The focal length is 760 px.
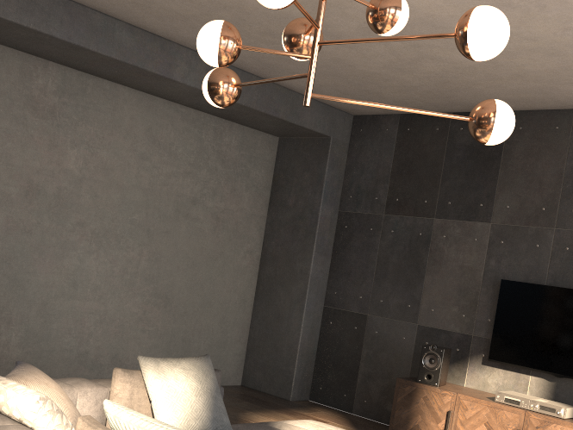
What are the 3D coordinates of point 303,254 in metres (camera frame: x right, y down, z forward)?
(0.18, 0.42, 7.94)

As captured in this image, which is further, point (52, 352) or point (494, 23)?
point (52, 352)

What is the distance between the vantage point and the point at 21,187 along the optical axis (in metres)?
6.22

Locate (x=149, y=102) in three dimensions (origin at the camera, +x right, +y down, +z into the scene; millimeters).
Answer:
(-1269, -1038, 7123)

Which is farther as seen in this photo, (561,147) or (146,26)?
(561,147)

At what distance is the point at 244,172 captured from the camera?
8078 millimetres

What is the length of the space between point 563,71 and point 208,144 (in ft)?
11.4

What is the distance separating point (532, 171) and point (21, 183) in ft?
14.2

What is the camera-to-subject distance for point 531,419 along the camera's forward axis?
5.84 metres

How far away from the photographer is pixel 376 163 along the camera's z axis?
7.87 meters

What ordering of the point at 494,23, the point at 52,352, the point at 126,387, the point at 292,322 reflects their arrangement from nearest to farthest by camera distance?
the point at 494,23, the point at 126,387, the point at 52,352, the point at 292,322

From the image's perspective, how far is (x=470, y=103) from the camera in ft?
22.8

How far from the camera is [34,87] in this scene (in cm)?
626

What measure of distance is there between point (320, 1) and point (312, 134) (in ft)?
15.5

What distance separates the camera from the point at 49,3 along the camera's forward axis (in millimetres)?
5521

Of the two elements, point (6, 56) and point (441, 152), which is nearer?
point (6, 56)

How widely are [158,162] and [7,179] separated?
1.54 meters

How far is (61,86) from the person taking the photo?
21.1 feet

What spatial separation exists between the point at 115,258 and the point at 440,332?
10.1 ft

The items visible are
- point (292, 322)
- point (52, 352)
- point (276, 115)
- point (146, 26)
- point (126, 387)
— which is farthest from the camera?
point (292, 322)

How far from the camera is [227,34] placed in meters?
3.17

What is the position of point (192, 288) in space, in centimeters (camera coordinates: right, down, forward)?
(-95, 74, 765)

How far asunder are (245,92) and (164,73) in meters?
0.93
